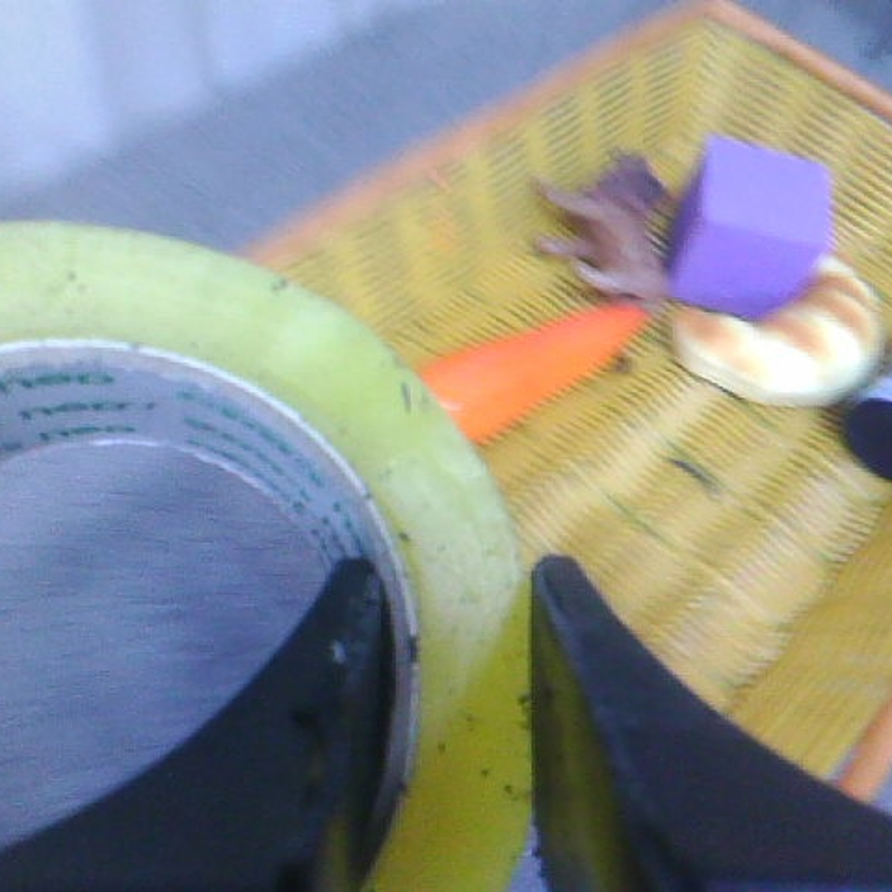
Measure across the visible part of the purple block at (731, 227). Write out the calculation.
Real span ~ 7.2 cm
Edges: (679, 214), (827, 251)
Span in pixels = sqrt((827 - 679)**2 + (251 - 214)**2) = 153 px
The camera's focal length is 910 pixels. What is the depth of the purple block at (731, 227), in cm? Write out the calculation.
Distance = focal length * real span / span in pixels = 910 * 7.2 / 153 = 42.8 cm
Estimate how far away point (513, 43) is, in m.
0.582
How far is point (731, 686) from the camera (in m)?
0.365
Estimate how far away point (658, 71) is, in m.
0.482
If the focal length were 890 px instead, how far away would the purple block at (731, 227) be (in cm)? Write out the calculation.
Distance = focal length * real span / span in pixels = 890 * 7.2 / 153 = 41.9 cm
